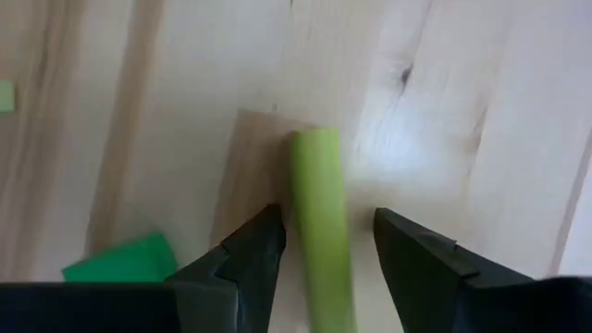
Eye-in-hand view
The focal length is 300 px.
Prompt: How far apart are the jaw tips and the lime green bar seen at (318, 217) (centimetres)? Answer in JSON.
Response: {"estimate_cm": 1.9}

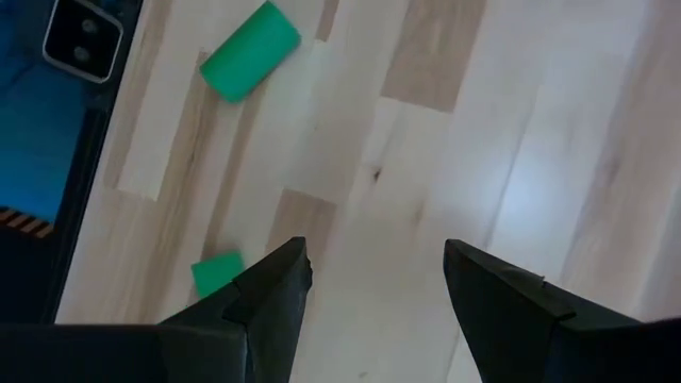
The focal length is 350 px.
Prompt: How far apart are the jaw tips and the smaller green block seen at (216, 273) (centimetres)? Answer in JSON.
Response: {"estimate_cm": 14.7}

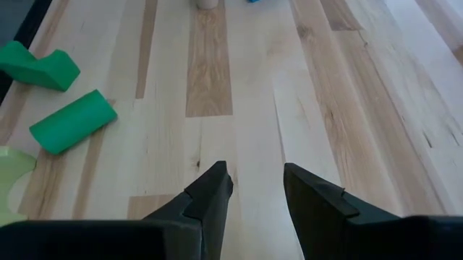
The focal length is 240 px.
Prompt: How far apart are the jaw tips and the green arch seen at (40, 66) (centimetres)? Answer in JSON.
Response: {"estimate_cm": 23.6}

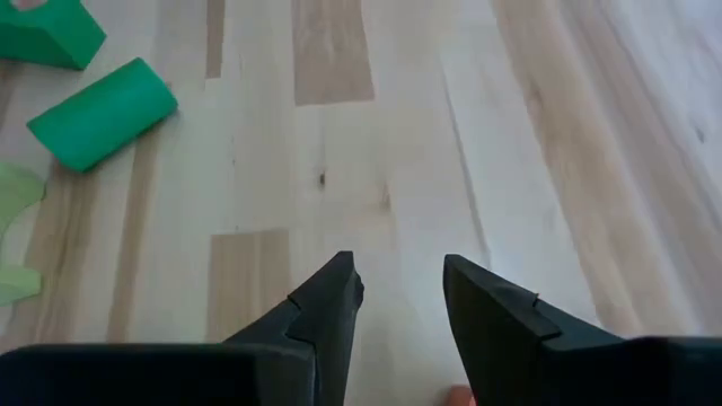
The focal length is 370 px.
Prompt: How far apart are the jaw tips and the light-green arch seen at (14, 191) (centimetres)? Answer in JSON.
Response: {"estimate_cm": 18.9}

